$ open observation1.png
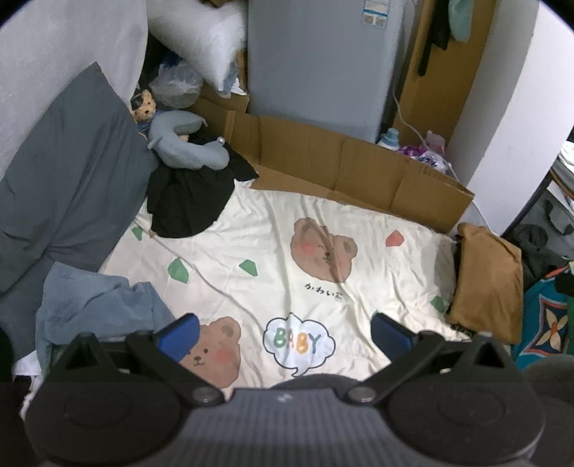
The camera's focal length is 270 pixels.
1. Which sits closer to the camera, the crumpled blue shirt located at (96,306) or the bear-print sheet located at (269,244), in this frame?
The crumpled blue shirt.
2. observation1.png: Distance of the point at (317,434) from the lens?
0.046 m.
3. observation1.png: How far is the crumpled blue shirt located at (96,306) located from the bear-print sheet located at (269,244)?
0.490 m.
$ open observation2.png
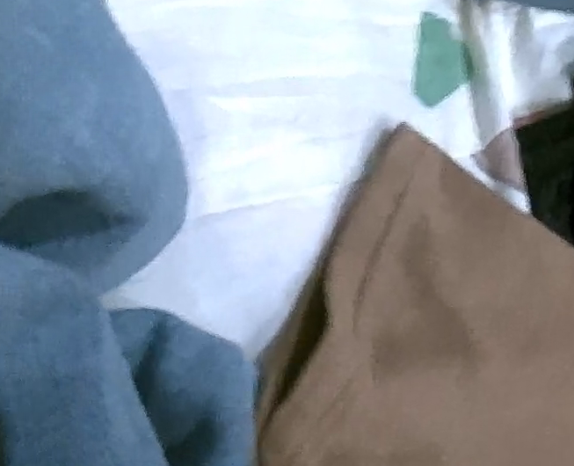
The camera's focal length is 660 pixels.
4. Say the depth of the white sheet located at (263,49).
0.264 m.
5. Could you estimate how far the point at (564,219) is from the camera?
0.289 m.
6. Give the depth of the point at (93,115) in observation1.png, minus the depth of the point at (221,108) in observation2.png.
0.257 m.
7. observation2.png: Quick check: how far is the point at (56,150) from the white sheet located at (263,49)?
0.182 m.
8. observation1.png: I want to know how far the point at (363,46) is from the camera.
0.544 m.
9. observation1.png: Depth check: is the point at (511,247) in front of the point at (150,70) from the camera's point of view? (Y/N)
Y.
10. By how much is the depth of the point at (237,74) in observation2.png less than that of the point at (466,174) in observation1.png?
0.419 m.
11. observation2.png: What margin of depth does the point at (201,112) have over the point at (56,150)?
0.143 m.
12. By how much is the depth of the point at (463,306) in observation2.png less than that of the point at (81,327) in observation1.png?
0.190 m.
